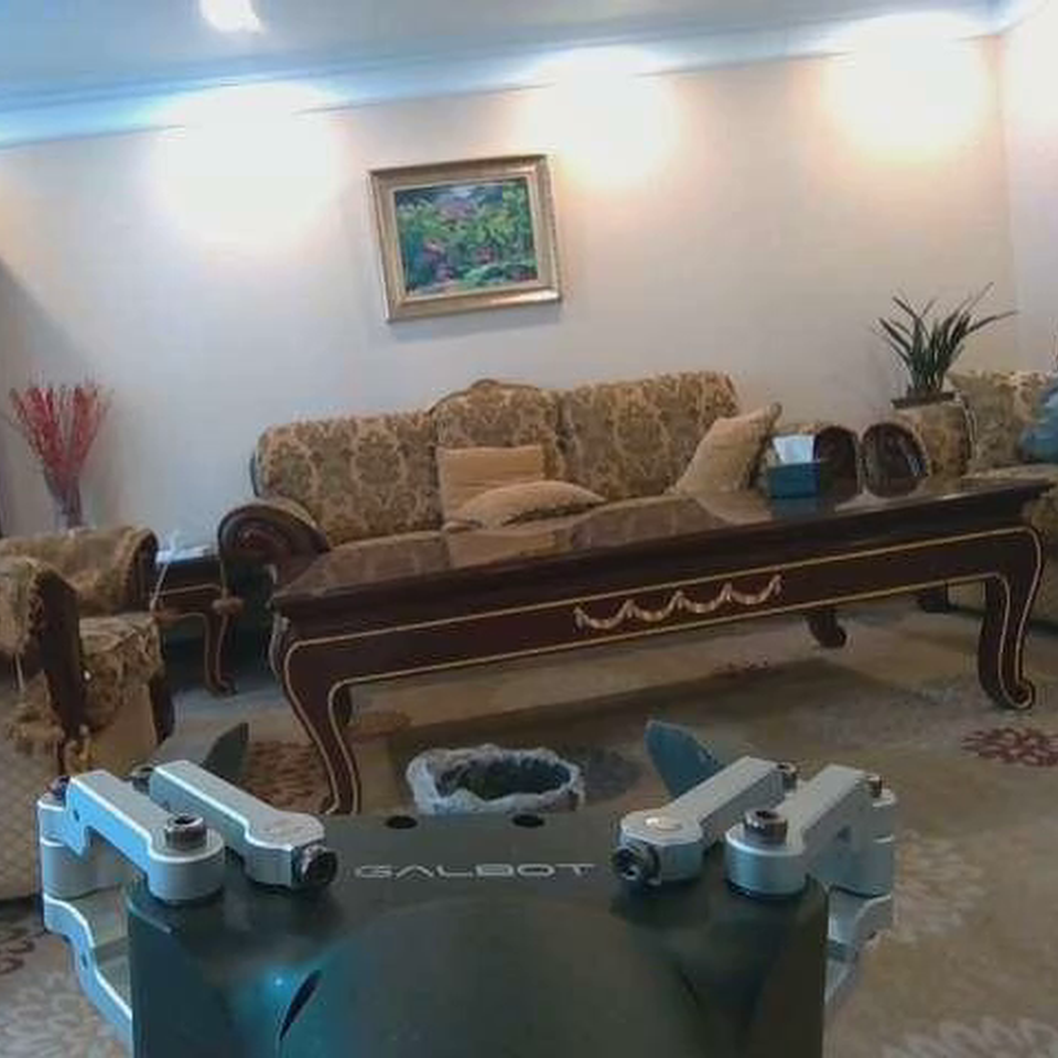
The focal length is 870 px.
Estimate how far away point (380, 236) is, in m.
3.82
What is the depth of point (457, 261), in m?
3.87
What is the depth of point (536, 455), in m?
3.60
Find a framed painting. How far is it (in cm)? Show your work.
Position in the image: (466, 236)
Opposite edges: (380, 246), (553, 225)
Apparent span = √((553 - 380)² + (246 - 225)²) = 174 px
Real span ≈ 78.3 cm
Depth = focal length × real span / apparent span = 870 × 78.3 / 174 = 391.5 cm
